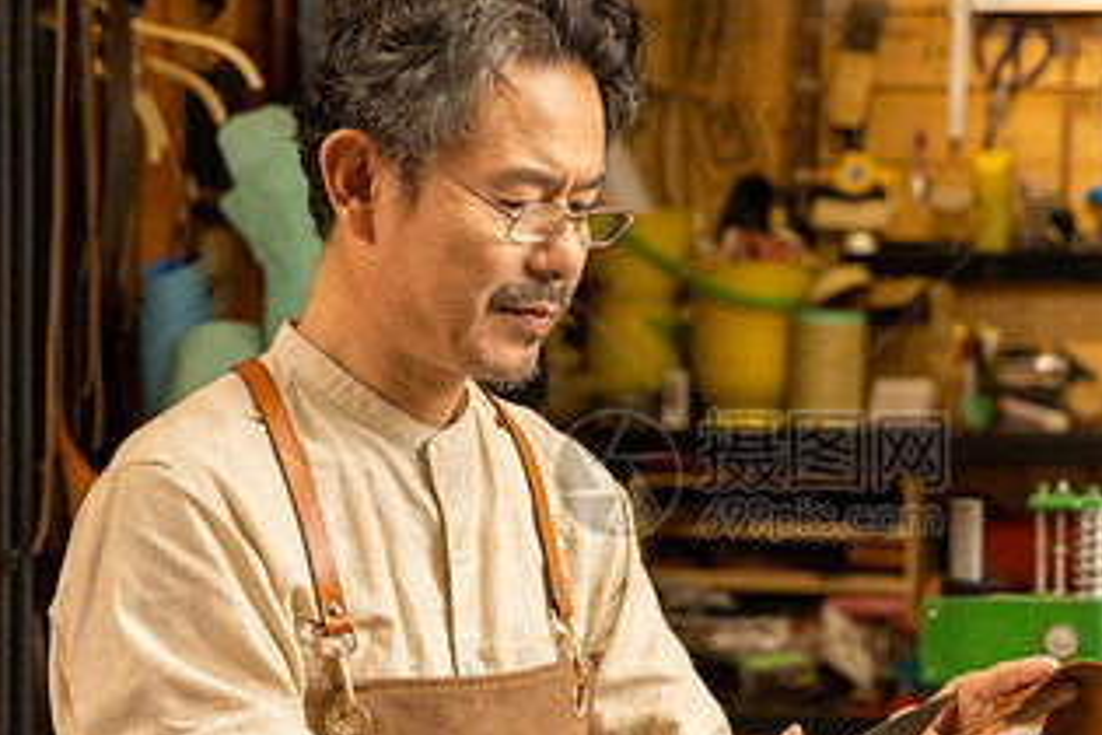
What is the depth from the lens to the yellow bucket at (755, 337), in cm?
505.5
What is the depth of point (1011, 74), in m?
5.172
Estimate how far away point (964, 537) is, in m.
3.285
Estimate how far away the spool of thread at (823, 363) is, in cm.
507.0
